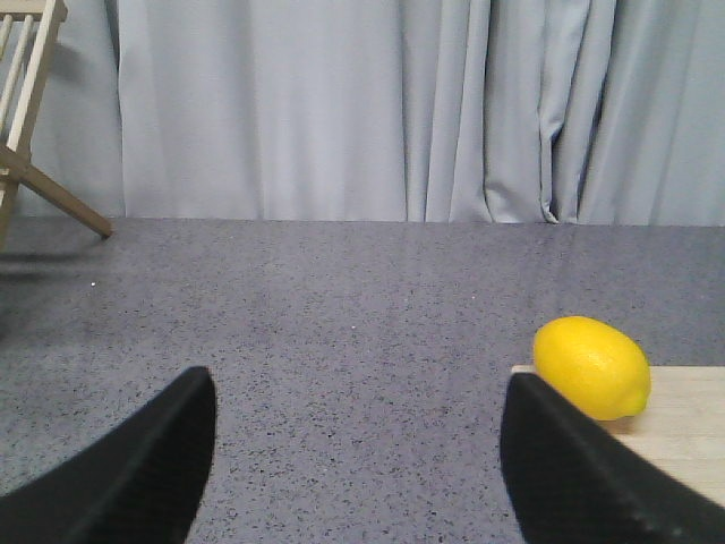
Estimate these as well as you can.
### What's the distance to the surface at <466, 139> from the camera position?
703 mm

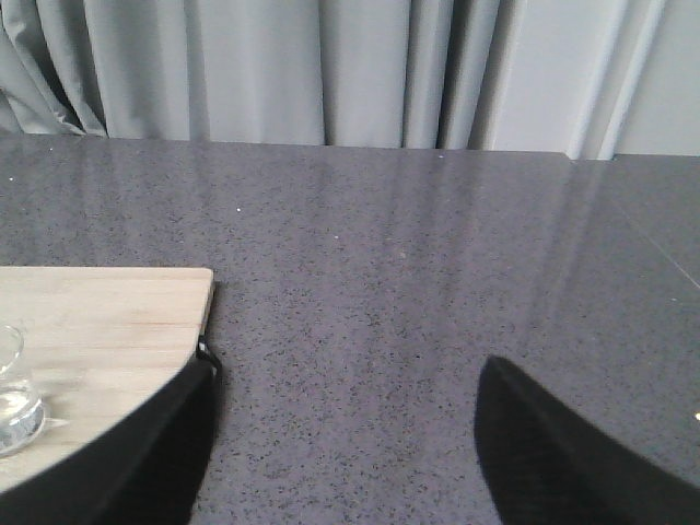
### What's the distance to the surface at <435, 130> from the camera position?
772 mm

